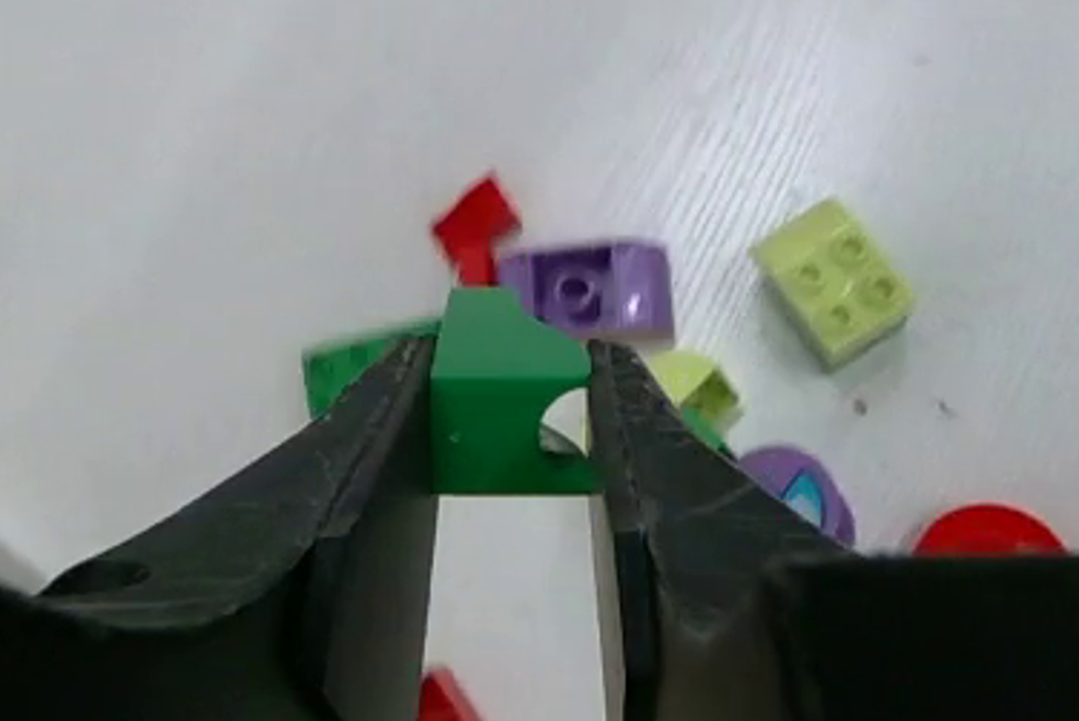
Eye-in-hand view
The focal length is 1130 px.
(1) If this photo were rotated 90 degrees counterclockwise, would the purple brick at column 586, row 288 be above or below the green lego at column 847, row 297?
1: below
2: above
Solution: 1
(2) If a sideways scanning beam hits the purple brick at column 586, row 288 after the green lego at column 847, row 297, is it travelling toward the left or right?
1: left
2: right
Solution: 1
